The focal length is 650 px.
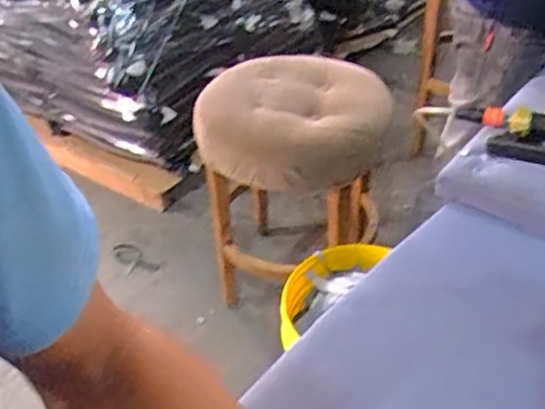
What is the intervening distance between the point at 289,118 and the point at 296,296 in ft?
1.282

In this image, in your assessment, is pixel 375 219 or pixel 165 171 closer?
pixel 375 219

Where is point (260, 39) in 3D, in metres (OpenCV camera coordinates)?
(-0.044, -0.629, 2.474)

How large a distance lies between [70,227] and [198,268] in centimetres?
174.2

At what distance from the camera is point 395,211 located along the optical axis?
222.2 cm

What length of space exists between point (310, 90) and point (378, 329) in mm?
908

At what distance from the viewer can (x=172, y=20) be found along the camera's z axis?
2059 mm

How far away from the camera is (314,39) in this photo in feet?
8.800

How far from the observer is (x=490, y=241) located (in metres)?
0.857

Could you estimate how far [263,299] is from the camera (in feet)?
5.922

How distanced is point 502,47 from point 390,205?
44.19 inches

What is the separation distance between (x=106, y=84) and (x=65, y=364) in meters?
1.741

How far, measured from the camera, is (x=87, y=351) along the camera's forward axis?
36.5 centimetres

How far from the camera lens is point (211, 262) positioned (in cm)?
208.7

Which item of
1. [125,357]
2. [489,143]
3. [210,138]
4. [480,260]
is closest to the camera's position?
[125,357]

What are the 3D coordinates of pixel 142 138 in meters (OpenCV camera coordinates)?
(-0.421, -0.215, 2.105)

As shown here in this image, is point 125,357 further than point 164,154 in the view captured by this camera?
No

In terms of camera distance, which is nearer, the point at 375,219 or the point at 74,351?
the point at 74,351

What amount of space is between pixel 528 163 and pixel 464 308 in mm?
266

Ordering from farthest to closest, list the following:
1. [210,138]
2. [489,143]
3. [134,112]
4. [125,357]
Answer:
[134,112], [210,138], [489,143], [125,357]

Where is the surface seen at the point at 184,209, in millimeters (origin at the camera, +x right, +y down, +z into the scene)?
(-287, 15, 2124)

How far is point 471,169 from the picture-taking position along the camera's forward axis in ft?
3.086

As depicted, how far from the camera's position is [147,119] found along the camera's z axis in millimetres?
2044
